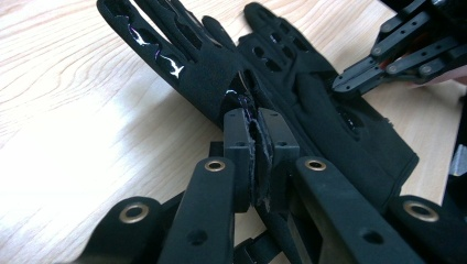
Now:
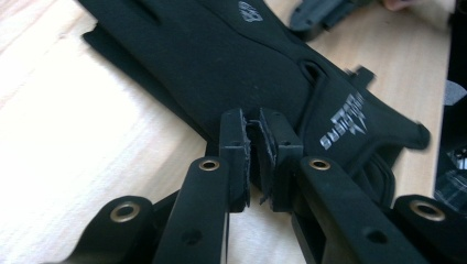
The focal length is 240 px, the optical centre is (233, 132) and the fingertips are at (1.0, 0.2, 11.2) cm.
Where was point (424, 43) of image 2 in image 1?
[438, 112]
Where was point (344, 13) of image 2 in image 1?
[374, 86]
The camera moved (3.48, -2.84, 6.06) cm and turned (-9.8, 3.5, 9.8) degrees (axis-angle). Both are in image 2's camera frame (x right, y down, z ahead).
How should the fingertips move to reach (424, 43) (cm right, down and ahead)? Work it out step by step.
Same point in image 1: (438, 112)
Lens distortion: small, but the point shifts too little to triangulate reliably
Depth by eye ~ 22.4 cm
Right of the camera ~ 18.0 cm
Down from the camera ~ -8.4 cm
From the fingertips = (right, down, depth) - fingertips = (18.0, -8.4, 22.4) - (1.0, 0.2, 11.2) = (17.0, -8.6, 11.2) cm
Would closing now pinch that exact spot? no
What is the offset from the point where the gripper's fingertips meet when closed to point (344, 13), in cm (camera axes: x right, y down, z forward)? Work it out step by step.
Same point in image 1: (374, 86)
Lens distortion: small
Corrected for the turn = (374, 86) rotated by (9.8, -3.5, -9.8) degrees = (349, 21)
Parallax in y = 21 - 13 = 8 px, too small to triangulate
Depth by eye ~ 14.8 cm
Right of the camera = (x - centre x) * depth / focal length = (344 - 233) * 14.8 / 240 = 6.8 cm
Down from the camera = (y - centre y) * depth / focal length = (13 - 132) * 14.8 / 240 = -7.3 cm
From the fingertips = (right, down, depth) - fingertips = (6.8, -7.3, 14.8) - (1.0, 0.2, 11.2) = (5.8, -7.5, 3.6) cm
Would closing now pinch that exact spot? no
